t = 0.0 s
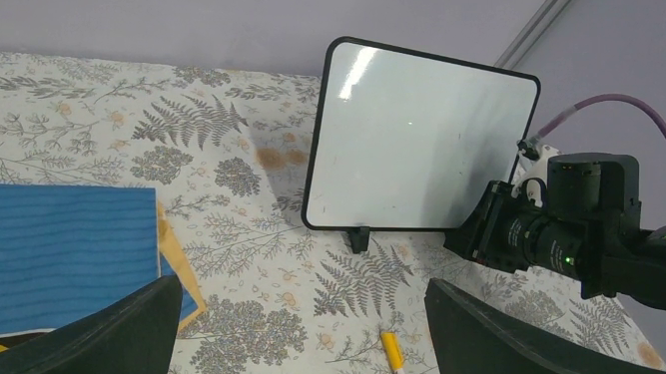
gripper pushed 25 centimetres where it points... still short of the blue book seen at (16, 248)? no
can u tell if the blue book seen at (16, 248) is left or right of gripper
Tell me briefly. Confirmed: left.
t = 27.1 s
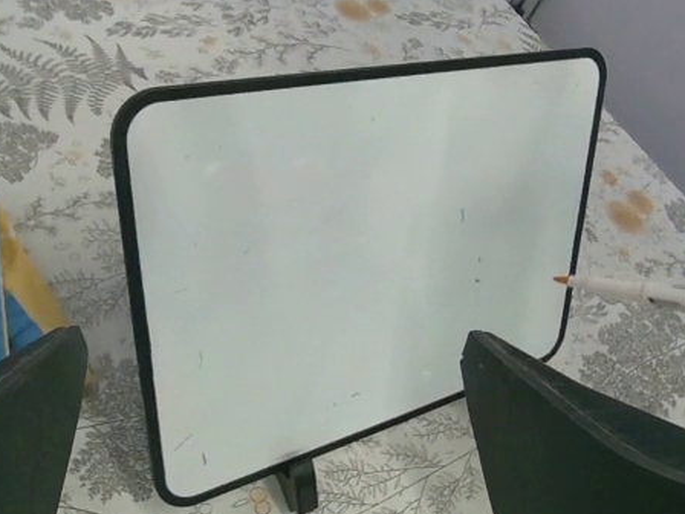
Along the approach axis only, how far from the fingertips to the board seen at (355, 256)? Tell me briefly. Still 14 centimetres.
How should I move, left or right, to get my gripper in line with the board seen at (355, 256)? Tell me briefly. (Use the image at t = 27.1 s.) Confirmed: right.
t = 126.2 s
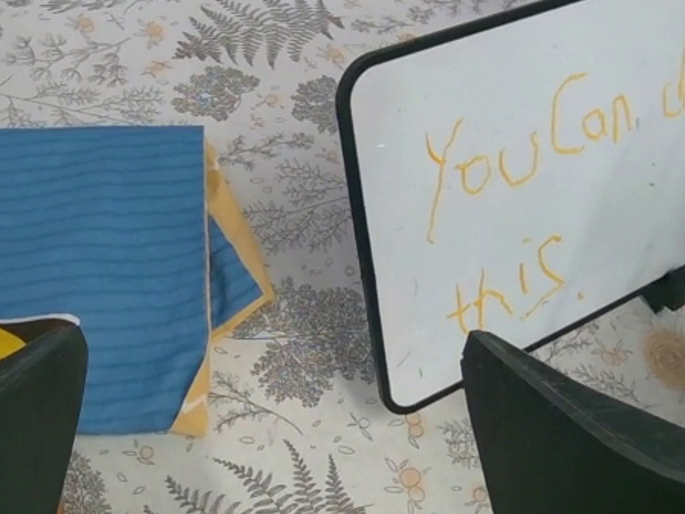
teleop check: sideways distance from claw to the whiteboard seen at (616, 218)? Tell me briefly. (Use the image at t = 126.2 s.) For the whiteboard seen at (616, 218): 20 centimetres right.
